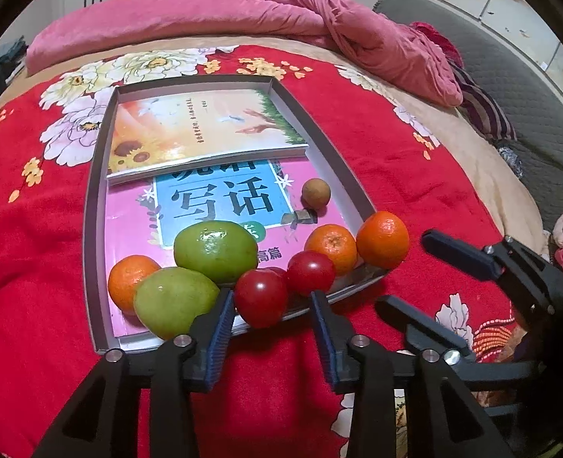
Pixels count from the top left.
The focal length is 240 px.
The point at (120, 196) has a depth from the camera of 0.17 metres.
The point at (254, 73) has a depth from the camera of 0.33 metres.
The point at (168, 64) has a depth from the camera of 0.30 metres.
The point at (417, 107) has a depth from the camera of 0.50 metres.
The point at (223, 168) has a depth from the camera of 0.21 metres.
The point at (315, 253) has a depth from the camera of 0.14 metres.
